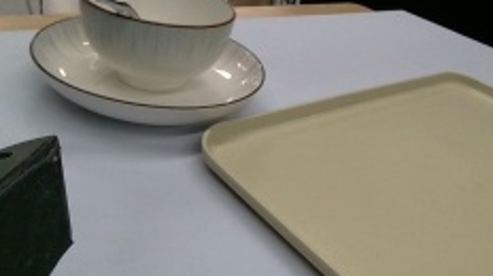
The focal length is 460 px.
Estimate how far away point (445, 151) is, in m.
0.384
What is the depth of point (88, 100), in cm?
29.7
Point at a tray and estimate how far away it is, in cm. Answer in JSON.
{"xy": [383, 170], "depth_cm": 33.8}
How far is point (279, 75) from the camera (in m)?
0.463
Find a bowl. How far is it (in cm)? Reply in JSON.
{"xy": [151, 5], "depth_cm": 39.4}
